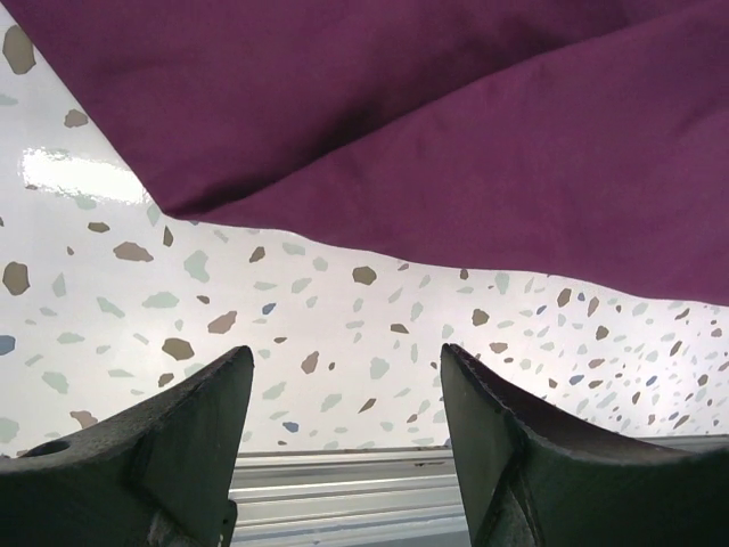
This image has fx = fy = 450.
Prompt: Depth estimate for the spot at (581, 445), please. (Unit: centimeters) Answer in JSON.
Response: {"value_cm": 7.0}

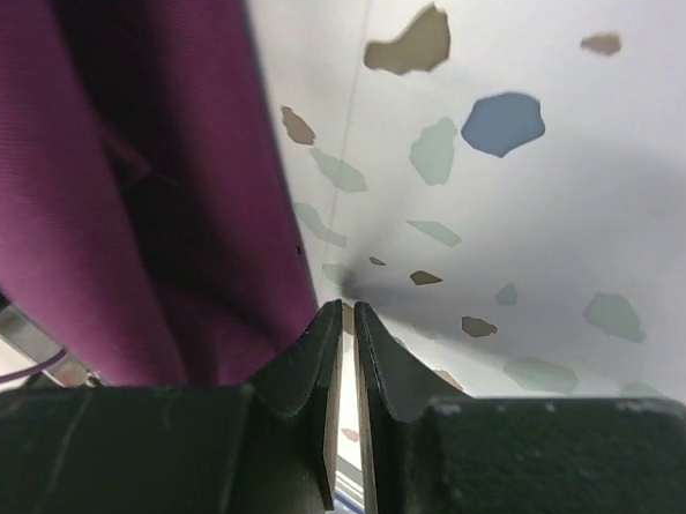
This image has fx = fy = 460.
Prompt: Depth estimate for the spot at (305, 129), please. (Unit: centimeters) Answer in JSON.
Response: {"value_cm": 11.2}

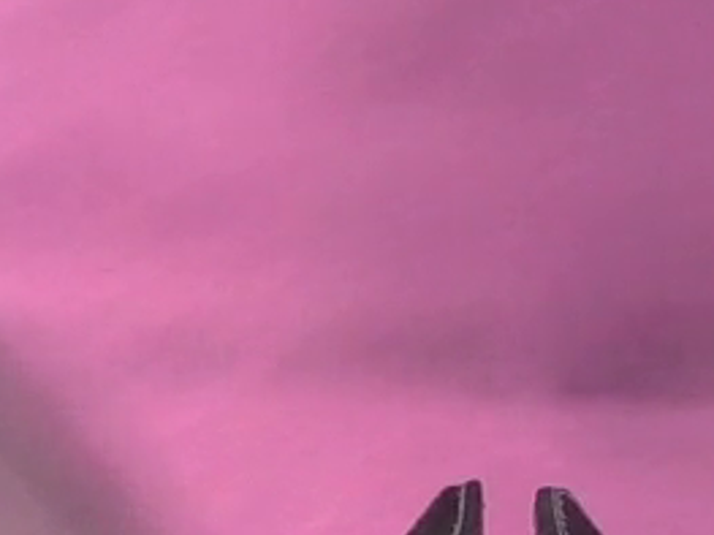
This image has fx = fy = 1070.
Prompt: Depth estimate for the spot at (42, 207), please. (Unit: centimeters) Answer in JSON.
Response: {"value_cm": 16.7}

